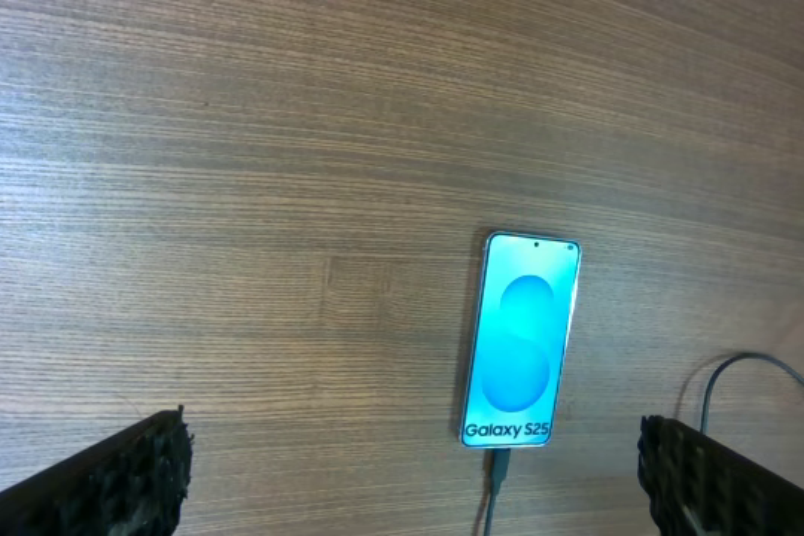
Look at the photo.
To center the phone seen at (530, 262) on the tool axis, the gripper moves 7.1 centimeters to the right and 6.4 centimeters down.
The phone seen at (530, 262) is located 23.7 centimeters from the end effector's fingertips.
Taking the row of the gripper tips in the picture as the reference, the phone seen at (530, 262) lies above it.
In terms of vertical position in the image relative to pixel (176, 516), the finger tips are further up.
